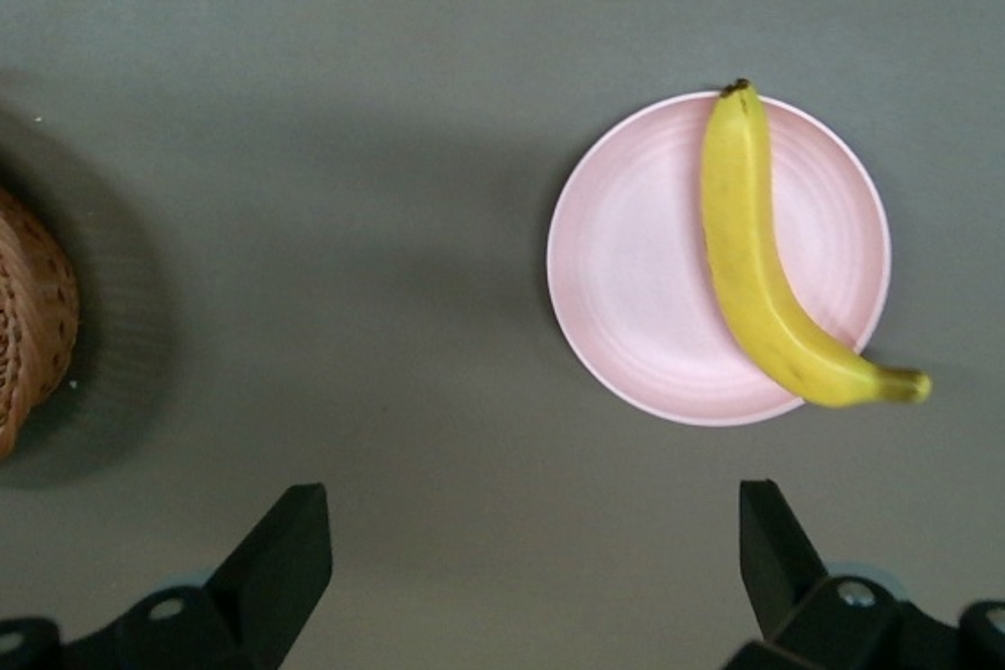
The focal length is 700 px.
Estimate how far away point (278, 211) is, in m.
0.443
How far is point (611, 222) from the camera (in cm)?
41.6
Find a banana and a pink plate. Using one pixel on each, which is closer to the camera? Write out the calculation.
Banana: at (778, 335), depth ≈ 38.3 cm
Pink plate: at (638, 314), depth ≈ 42.5 cm
Depths: 38.3 < 42.5
Closer: banana
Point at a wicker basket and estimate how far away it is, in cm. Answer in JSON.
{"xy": [38, 281], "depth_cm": 40.4}
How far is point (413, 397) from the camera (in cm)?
45.4
